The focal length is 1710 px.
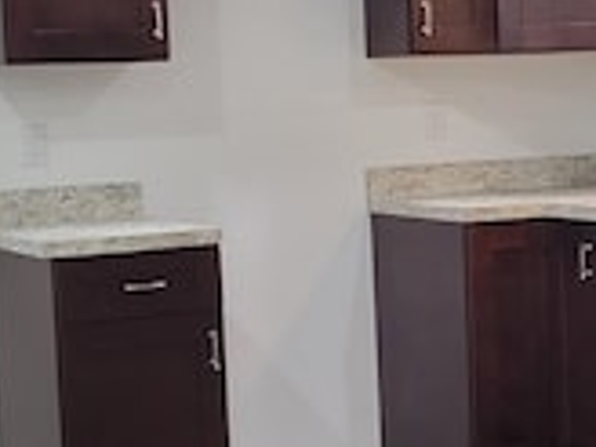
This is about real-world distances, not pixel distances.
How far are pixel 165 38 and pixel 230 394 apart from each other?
3.64 feet

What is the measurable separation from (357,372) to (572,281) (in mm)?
793

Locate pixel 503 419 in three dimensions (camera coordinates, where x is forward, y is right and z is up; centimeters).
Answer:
(482, 58, -56)

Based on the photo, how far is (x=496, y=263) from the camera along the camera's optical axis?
476 centimetres

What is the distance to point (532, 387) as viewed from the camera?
4843 millimetres

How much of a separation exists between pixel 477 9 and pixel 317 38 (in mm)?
487

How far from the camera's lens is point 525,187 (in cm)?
538

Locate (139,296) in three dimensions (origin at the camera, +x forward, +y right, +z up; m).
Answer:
(4.33, -0.38, -0.18)

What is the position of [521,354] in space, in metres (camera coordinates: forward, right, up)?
(4.82, 0.63, -0.37)

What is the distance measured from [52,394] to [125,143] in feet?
2.81

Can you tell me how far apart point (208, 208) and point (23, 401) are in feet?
2.67

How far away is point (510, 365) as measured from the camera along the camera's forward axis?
481 cm

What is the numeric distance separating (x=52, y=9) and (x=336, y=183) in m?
1.11

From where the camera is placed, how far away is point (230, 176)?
5002mm

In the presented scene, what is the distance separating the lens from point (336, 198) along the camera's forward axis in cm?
516

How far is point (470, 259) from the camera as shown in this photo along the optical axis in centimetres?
474

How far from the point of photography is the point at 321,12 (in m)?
5.10

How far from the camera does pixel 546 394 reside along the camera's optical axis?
4.86 m
